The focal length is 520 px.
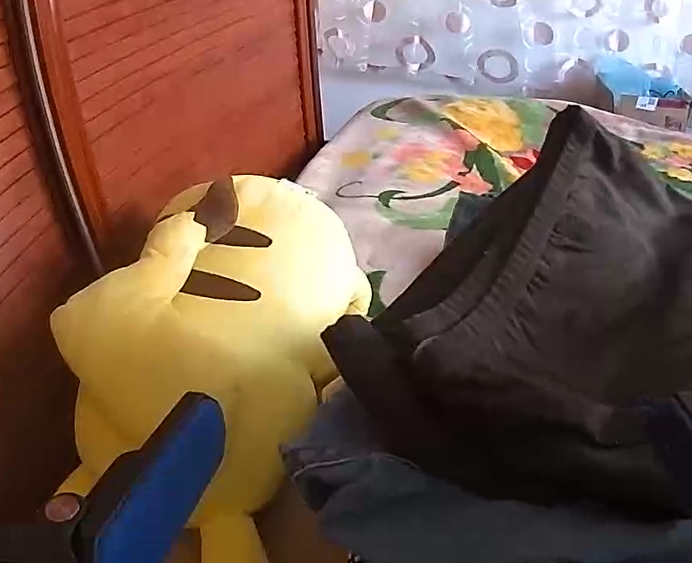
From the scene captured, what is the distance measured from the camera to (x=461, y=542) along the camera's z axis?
0.131m

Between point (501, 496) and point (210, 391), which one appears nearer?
point (501, 496)

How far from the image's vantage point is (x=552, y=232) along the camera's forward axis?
0.212 m

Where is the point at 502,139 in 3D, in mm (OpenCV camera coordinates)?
(300, -278, 952)

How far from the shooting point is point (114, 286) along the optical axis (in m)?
0.386

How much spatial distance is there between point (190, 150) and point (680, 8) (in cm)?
162.0

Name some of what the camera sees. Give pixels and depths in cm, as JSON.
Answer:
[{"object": "yellow plush toy", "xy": [200, 330], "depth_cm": 39.2}]

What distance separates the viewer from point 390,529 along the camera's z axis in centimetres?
14.3

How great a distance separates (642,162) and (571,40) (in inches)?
62.54

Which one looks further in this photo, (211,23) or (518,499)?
(211,23)

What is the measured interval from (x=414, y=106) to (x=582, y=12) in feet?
2.871

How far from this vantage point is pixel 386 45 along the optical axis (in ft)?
5.713

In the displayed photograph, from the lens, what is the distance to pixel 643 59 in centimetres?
145.3

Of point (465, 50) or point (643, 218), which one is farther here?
point (465, 50)

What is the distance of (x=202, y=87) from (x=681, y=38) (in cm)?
158.6

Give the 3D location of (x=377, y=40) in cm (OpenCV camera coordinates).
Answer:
(8.9, -86.9, 174.1)

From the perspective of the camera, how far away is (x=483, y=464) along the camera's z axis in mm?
148

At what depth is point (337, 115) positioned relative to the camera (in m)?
1.976
